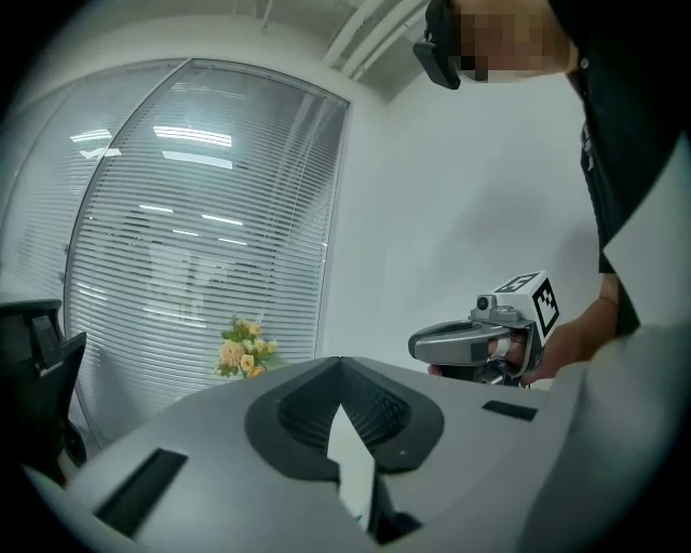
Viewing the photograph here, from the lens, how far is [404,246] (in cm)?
70.7

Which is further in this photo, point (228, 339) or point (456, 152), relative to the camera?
point (456, 152)

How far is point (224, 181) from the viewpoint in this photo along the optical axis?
45.0 centimetres

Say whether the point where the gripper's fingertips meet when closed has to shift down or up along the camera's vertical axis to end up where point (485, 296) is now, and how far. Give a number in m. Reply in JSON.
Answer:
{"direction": "up", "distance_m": 0.027}

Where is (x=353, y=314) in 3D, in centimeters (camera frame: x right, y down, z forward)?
(3.7, 16.6, 70.3)

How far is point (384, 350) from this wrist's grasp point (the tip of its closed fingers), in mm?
650

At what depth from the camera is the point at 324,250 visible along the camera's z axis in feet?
2.11

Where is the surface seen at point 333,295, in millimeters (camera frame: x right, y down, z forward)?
(-49, 75, 657)

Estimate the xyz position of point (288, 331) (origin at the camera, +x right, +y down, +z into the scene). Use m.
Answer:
(-0.204, 0.196, 0.557)

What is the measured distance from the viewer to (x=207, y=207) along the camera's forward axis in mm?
426

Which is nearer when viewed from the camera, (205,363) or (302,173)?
(205,363)

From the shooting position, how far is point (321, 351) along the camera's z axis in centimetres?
62.4

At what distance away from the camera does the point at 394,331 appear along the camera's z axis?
665mm

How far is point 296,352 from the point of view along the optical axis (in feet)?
1.86

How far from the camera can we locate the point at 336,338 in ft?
2.16

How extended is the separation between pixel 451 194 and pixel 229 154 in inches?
35.03

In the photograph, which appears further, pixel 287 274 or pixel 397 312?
pixel 397 312

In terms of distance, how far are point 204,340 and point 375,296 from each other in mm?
702

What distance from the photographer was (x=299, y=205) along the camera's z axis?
1.956 feet

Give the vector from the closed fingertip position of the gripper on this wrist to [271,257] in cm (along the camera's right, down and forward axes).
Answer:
(-26.6, -12.2, 43.0)

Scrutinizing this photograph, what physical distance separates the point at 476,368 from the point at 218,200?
2.500 feet

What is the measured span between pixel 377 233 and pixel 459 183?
0.43 metres

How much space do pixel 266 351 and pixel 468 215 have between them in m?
0.82

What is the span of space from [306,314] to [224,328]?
0.29 metres

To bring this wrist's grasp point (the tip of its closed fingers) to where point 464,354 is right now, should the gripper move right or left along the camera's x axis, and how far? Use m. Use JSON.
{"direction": "right", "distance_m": 0.109}
